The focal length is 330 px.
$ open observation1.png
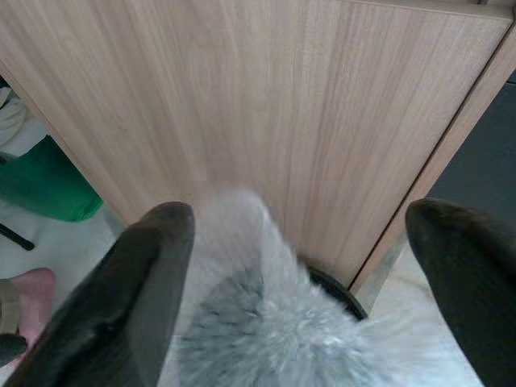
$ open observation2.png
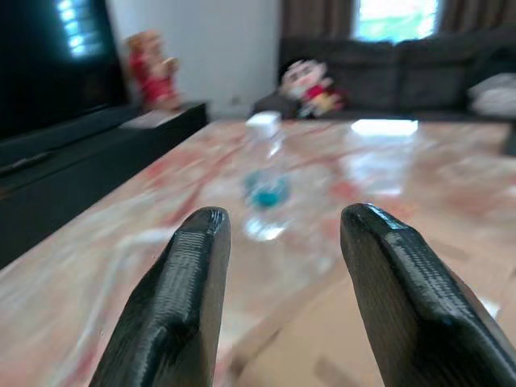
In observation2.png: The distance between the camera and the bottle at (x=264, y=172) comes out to 13.8 inches.
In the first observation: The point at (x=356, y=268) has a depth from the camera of 22.2 inches.
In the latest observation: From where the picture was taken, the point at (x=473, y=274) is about 11.7 inches away.
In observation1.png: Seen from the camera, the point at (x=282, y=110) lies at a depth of 12.4 inches.
